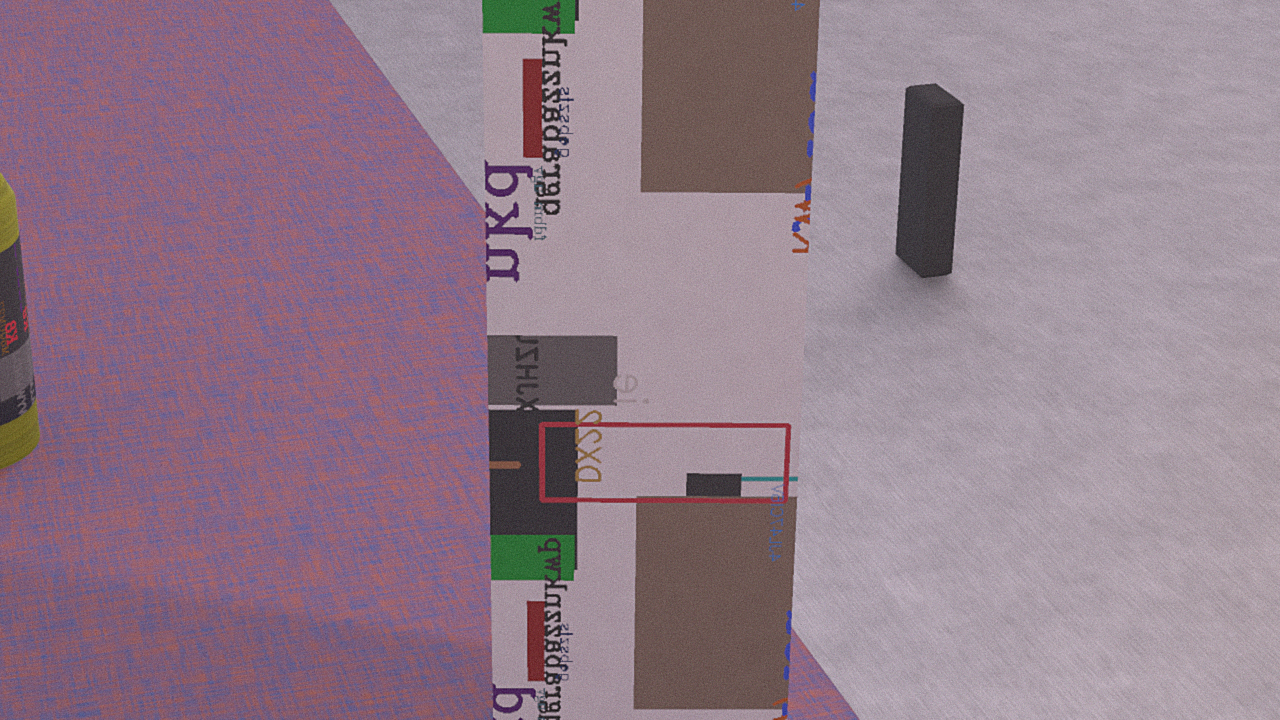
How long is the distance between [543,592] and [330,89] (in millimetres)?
711

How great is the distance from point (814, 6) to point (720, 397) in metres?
0.072

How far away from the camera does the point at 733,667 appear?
447mm

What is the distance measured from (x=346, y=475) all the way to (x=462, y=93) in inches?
103.85

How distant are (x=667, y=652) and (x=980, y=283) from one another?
2.373 m

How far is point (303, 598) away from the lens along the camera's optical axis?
2.303 feet

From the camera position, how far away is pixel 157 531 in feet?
2.418

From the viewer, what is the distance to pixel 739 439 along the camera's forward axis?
427 mm

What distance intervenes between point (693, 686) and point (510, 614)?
3.7cm

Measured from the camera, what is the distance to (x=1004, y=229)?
2.935 metres

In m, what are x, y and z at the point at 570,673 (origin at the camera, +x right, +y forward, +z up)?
(-0.013, 0.447, -0.058)

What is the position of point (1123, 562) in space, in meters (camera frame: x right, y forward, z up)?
(0.441, 2.198, -0.185)

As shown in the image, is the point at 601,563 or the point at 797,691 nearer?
the point at 601,563

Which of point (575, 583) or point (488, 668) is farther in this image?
point (488, 668)

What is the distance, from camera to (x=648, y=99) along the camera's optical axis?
400 mm

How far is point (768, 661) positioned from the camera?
446 millimetres

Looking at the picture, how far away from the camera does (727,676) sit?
44.8 cm

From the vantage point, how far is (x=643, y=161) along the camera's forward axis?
0.405m

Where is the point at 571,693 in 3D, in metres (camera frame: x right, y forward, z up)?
(-0.013, 0.449, -0.062)

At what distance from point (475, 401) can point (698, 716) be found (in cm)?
38.0
